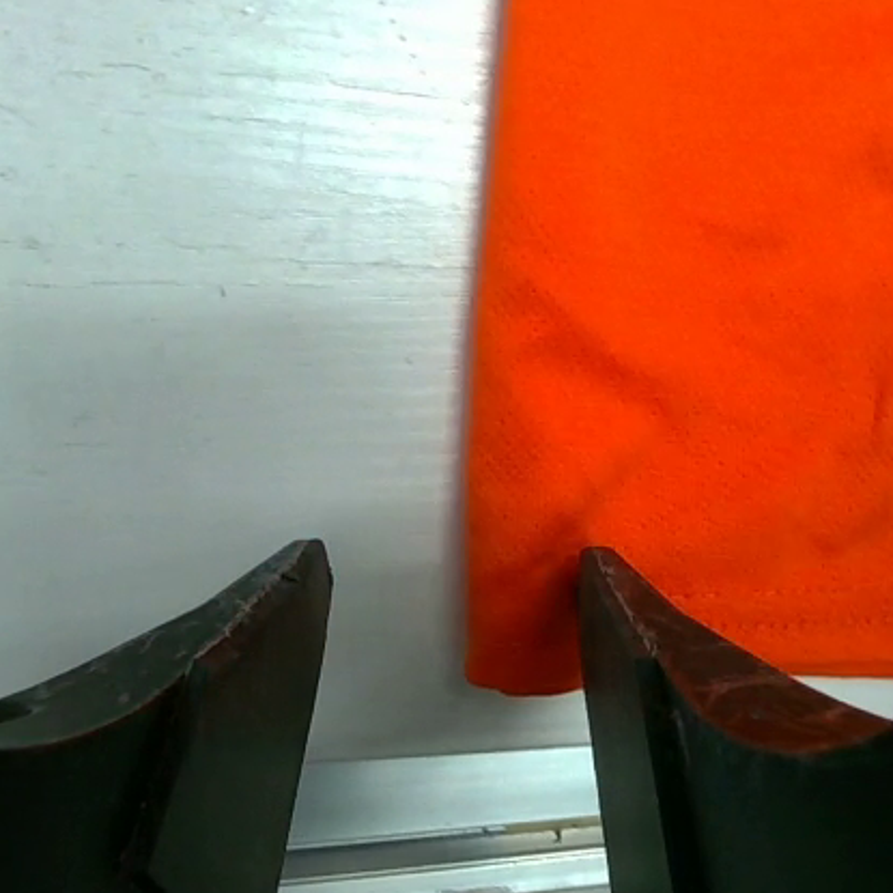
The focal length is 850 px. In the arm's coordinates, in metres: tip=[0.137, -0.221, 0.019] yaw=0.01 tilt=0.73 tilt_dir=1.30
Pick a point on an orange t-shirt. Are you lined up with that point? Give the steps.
Orange t-shirt: at (831, 289)
Where the gripper would land if lowered straight down: (441, 553)
Offset right in the picture ≈ 0.070 m
Offset up in the picture ≈ 0.047 m
Picture right, in the arm's axes = (cos(yaw), sin(yaw)) = (cos(0.01), sin(0.01)) = (1.000, 0.010)
Picture up, in the arm's axes = (-sin(yaw), cos(yaw)) = (-0.010, 1.000)
Move = offset right · picture right + offset up · picture up = 0.070 · (1.000, 0.010) + 0.047 · (-0.010, 1.000) = (0.070, 0.048) m
New position = tip + move = (0.137, -0.221) + (0.070, 0.048) = (0.207, -0.173) m
Distance to move = √(0.070² + 0.048²) = 0.085 m
Lined up (within 0.02 m)? 0.085 ≥ 0.02, so no
